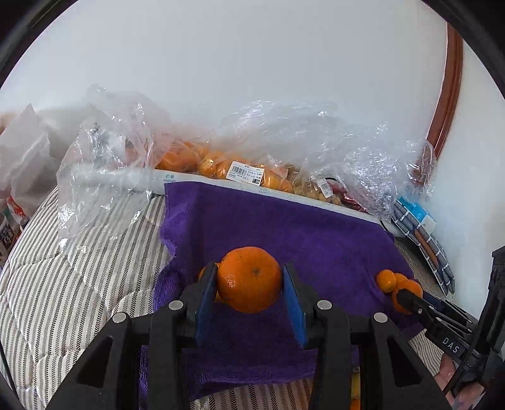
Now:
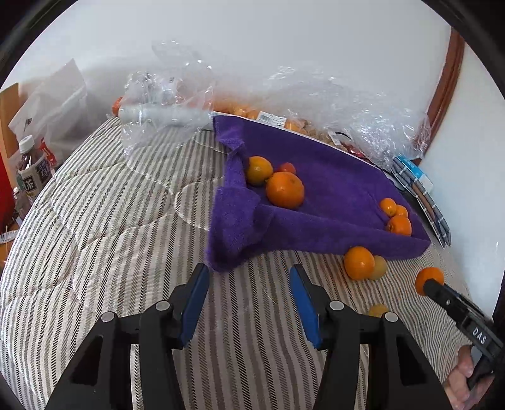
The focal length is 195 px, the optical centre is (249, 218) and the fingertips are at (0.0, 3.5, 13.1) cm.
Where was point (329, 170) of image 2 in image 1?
[313, 239]
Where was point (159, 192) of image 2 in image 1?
[95, 305]
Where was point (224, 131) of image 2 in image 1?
[173, 210]
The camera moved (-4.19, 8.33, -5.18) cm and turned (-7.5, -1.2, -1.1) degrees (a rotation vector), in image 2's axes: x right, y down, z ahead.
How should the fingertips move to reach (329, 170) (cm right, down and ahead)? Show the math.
Same point in image 1: (313, 239)
Lens distortion: too large to triangulate
Depth by eye ~ 31.2 cm
Right of the camera ~ 13.9 cm
Down from the camera ~ -8.5 cm
Offset = (right, down, depth) - fingertips = (13.9, -8.5, 31.2) - (0.0, 3.5, 13.1) = (13.9, -12.0, 18.1) cm
Would closing now pinch that exact spot? no
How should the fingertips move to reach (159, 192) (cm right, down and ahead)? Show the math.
Same point in image 1: (95, 305)
Lens distortion: too large to triangulate
Depth by eye ~ 17.8 cm
Right of the camera ~ -9.0 cm
Down from the camera ~ -2.7 cm
Offset = (right, down, depth) - fingertips = (-9.0, -2.7, 17.8) - (0.0, 3.5, 13.1) = (-9.0, -6.2, 4.7) cm
Would closing now pinch that exact spot? no
